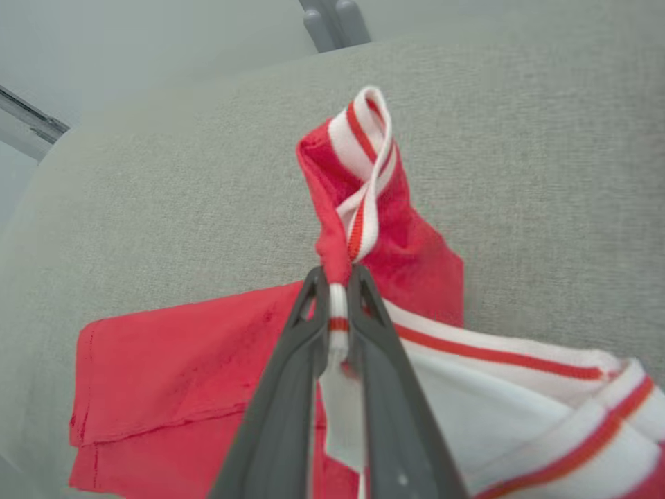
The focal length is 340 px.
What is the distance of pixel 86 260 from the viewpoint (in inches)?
14.63

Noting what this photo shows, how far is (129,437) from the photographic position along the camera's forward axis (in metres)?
0.24

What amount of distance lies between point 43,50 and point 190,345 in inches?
40.62

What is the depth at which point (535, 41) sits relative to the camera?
247mm

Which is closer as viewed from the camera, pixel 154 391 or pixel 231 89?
pixel 154 391

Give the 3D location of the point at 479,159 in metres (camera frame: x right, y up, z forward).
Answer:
(0.095, 0.059, 0.223)

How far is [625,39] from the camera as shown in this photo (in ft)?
0.72

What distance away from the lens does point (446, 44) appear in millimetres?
283

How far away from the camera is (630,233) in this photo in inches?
6.90

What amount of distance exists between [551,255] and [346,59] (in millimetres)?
258

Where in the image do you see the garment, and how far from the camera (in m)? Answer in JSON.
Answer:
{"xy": [174, 375], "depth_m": 0.239}

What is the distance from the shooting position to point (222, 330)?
0.24 metres

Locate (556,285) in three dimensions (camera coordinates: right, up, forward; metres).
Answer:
(0.117, -0.019, 0.180)

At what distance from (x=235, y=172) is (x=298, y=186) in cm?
7.6

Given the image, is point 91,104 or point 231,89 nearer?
point 231,89

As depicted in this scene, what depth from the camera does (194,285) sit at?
0.28 metres

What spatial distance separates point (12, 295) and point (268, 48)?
0.63 m

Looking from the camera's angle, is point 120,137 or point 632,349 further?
point 120,137
